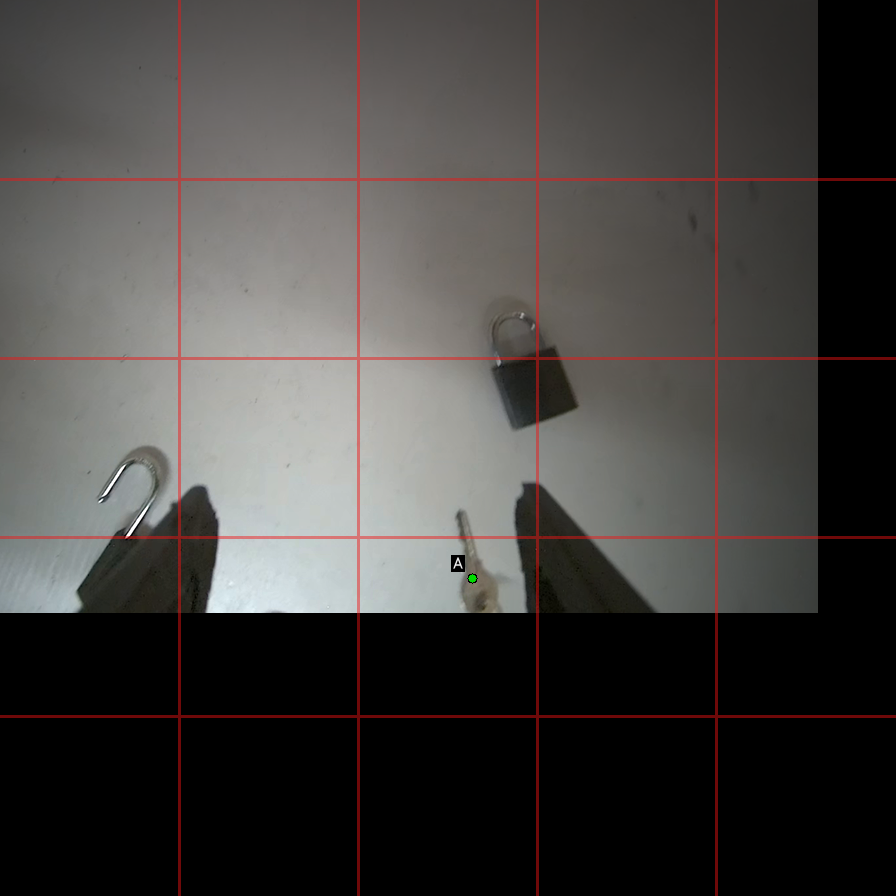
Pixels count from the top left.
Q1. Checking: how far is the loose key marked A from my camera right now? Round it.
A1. 20 cm

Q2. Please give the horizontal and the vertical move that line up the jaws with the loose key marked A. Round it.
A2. Right: 5 cm, down: 12 cm

